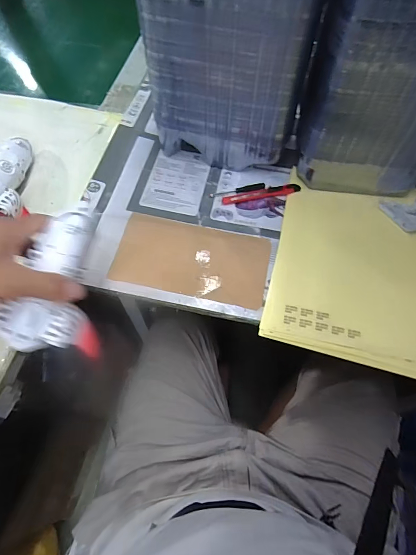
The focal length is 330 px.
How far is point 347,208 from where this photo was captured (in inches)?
19.90

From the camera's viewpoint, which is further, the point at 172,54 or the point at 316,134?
the point at 316,134

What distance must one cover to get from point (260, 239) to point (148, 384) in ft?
0.975

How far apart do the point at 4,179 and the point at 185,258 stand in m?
0.271

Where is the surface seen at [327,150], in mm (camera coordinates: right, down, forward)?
(163, -174, 456)

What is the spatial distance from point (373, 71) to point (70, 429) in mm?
917

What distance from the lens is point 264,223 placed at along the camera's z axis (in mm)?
497

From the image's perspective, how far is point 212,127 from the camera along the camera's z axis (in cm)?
48.0

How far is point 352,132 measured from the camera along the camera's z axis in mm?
425

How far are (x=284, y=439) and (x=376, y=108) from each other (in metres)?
0.490

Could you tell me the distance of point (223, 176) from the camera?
53.9 centimetres

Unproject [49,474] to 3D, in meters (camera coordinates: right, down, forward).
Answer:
(-0.370, 0.460, 0.780)

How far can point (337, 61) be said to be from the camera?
37.0cm

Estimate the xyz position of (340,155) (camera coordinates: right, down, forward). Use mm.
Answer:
(182, -167, 457)

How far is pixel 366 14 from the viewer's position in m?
0.320

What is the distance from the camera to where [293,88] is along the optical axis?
0.422m

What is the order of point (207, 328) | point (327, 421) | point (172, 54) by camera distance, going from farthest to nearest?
point (207, 328), point (327, 421), point (172, 54)

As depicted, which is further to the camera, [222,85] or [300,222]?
[300,222]

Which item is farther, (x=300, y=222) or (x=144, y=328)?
(x=144, y=328)

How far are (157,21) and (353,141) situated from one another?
27.7 cm

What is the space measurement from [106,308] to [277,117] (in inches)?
25.59

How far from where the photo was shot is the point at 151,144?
1.848ft

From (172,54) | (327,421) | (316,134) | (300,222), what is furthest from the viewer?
(327,421)
